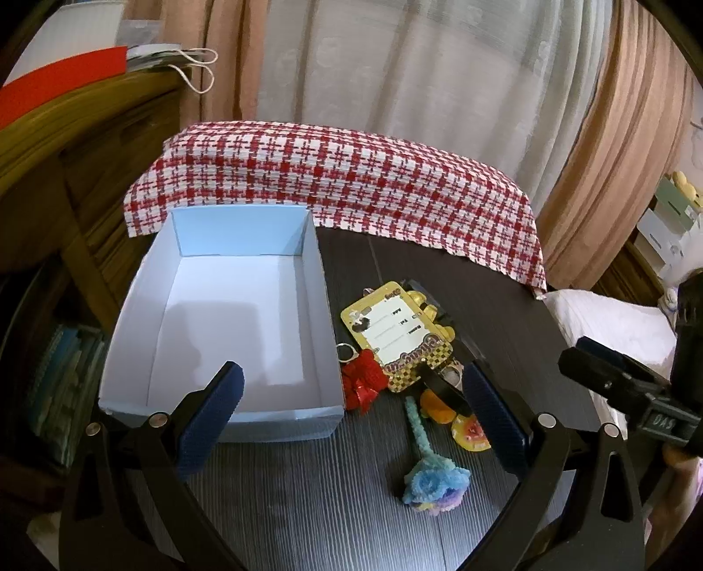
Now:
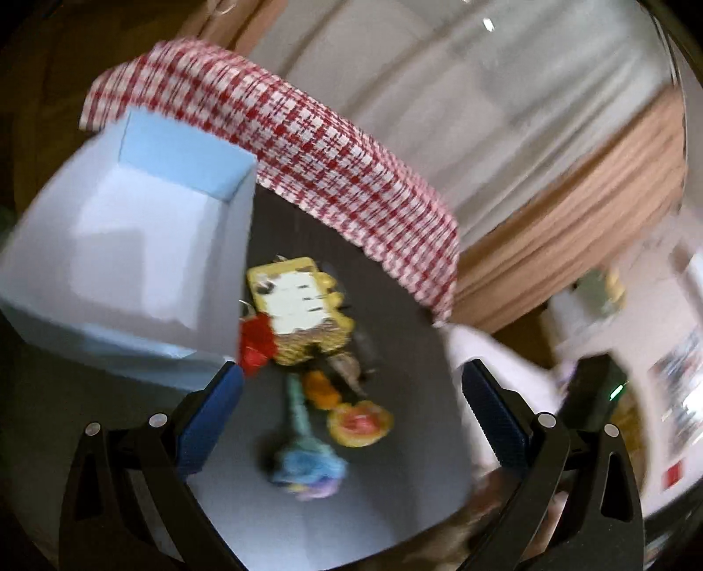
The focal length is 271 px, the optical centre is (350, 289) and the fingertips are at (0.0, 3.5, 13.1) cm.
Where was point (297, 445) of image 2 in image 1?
[423, 464]
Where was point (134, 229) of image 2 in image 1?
[220, 310]
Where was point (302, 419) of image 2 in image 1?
[424, 439]
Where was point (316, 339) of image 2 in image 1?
[423, 358]
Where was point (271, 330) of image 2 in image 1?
[378, 362]
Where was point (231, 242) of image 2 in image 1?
[313, 293]
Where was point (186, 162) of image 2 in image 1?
[245, 234]
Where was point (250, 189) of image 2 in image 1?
[312, 237]
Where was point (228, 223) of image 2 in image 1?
[305, 276]
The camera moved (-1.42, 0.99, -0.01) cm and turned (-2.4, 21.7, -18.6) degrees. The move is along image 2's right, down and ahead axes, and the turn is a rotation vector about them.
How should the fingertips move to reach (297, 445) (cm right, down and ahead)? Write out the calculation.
Same point in image 1: (423, 464)
Lens distortion: too large to triangulate
Depth by eye ≈ 16.7 cm
Right of the camera ≈ -3.8 cm
Down from the camera ≈ 11.1 cm
From the fingertips = (right, down, depth) - fingertips = (-3.8, 11.1, 16.7) - (0.0, 3.5, 13.1) = (-3.8, 7.6, 3.6) cm
Would the fingertips close on that exact spot? no
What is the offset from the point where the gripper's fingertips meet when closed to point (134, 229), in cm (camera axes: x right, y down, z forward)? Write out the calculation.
Same point in image 1: (220, 310)
Lens distortion: too large to triangulate
Depth by eye ≈ 17.6 cm
Right of the camera ≈ -18.9 cm
Down from the camera ≈ -5.2 cm
From the fingertips = (right, down, depth) - fingertips = (-18.9, -5.2, 17.6) - (0.0, 3.5, 13.1) = (-18.9, -8.7, 4.5) cm
Would the fingertips close on that exact spot? no
